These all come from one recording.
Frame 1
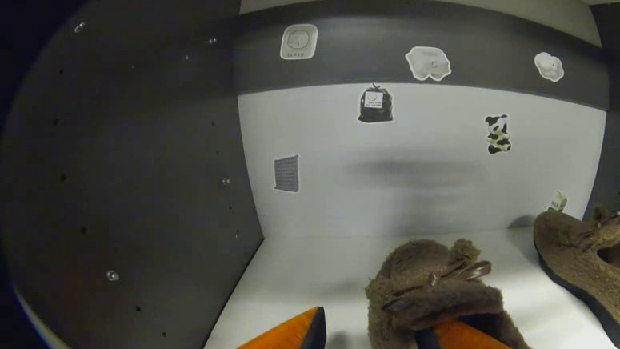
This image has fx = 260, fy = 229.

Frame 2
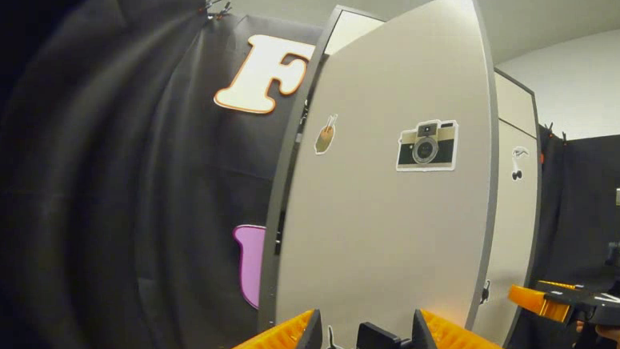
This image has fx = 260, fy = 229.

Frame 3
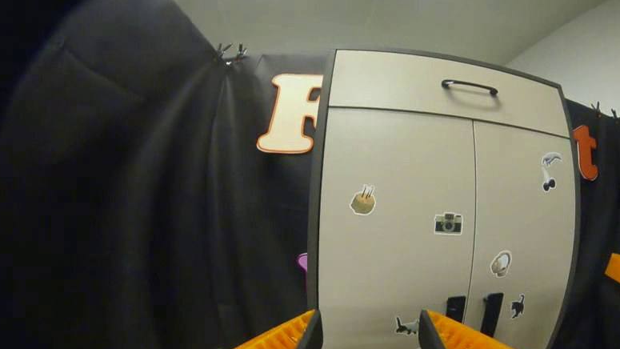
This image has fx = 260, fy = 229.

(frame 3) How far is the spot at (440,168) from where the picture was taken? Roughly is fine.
Roughly 37 cm.

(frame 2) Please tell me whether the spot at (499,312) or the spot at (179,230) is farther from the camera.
The spot at (179,230) sits farther back.

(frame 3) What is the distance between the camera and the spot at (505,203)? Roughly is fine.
That's 33 cm.

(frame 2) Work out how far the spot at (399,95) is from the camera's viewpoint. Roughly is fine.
Roughly 20 cm.

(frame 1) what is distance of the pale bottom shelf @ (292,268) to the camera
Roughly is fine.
It's roughly 27 cm from the lens.

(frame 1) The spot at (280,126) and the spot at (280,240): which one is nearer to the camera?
I'd say the spot at (280,126).

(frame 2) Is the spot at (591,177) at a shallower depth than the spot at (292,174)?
No.

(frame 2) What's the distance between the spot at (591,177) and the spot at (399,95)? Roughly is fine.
113 cm or so.

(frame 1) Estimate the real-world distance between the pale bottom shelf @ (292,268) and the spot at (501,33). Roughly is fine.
Around 39 cm, point to point.

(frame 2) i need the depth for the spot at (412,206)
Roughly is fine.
16 cm or so.

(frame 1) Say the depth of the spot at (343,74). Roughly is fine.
The depth is 25 cm.

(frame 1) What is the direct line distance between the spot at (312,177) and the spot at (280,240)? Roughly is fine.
Best guess: 11 cm.

